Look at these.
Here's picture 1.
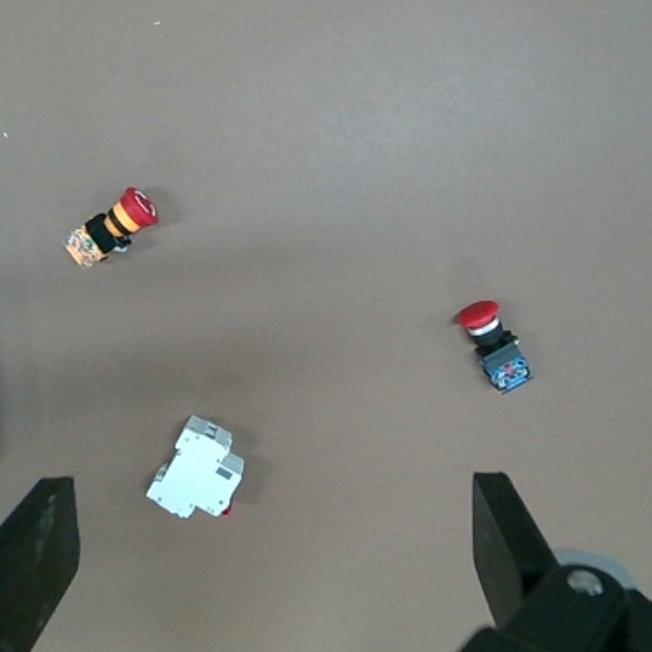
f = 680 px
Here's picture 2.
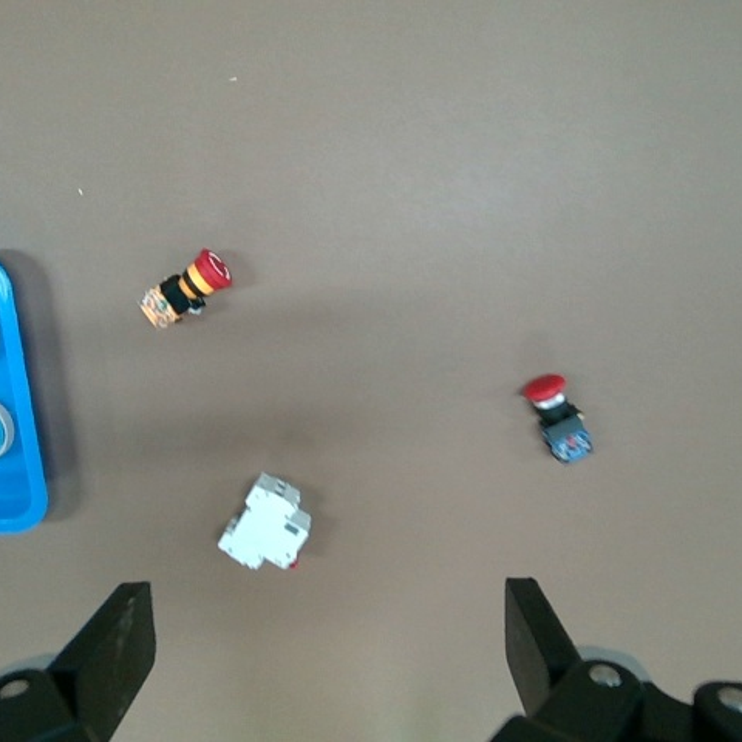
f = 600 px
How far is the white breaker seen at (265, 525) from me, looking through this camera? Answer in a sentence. It's about 55.6 centimeters away.
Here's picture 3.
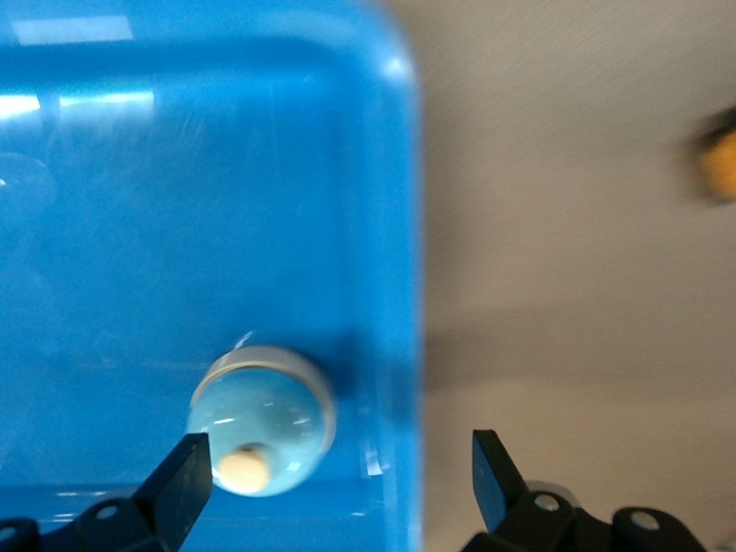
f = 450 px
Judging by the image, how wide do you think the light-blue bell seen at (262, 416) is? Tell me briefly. 5.9 centimeters wide.
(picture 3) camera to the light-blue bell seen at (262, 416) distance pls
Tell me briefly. Around 17.2 centimeters.
